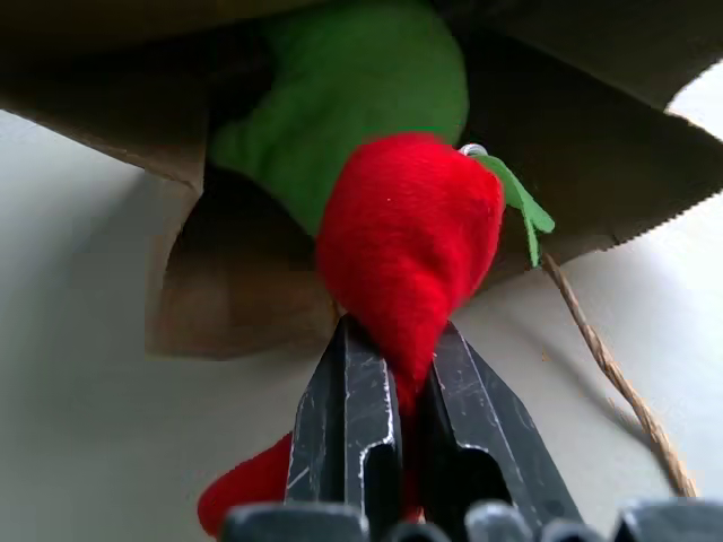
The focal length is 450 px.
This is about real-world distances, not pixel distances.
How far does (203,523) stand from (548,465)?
0.063 m

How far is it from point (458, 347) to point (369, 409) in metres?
0.019

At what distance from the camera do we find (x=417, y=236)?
71 mm

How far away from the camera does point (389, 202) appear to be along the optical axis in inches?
2.86

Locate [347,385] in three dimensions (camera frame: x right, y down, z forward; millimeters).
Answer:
(-1, 17, 64)

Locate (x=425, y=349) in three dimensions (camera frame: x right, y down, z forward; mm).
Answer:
(11, 12, 67)

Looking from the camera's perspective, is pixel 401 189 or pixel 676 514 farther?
pixel 401 189

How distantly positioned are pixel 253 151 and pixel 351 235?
10.1cm

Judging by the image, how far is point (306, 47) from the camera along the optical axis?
157mm

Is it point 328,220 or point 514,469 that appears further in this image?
point 328,220

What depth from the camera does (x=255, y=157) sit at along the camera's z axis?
16.1 centimetres

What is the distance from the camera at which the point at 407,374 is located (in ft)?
0.218

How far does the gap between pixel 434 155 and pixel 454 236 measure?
0.052 ft

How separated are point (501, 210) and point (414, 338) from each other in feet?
0.096

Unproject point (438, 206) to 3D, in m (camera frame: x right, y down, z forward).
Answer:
(0.014, -0.011, 0.073)

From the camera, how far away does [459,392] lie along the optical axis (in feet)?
0.208

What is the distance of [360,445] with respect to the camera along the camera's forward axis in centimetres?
5.7

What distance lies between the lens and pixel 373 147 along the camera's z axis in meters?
0.084

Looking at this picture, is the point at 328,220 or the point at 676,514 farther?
the point at 328,220

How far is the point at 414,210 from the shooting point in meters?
0.072
